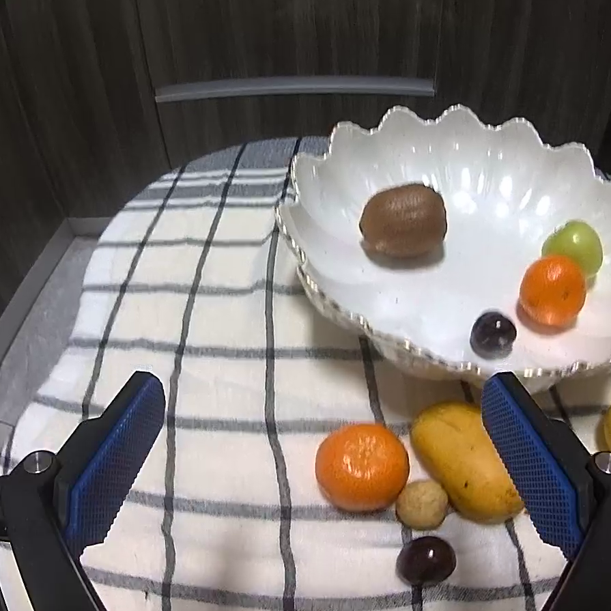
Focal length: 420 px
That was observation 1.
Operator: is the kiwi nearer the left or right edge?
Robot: right
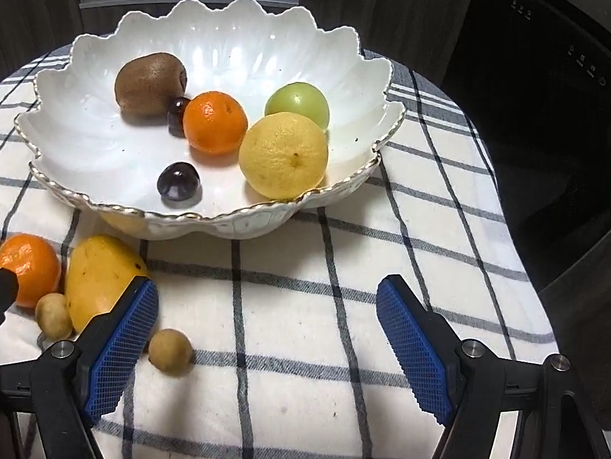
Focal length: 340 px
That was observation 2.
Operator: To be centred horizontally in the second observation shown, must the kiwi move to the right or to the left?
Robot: right
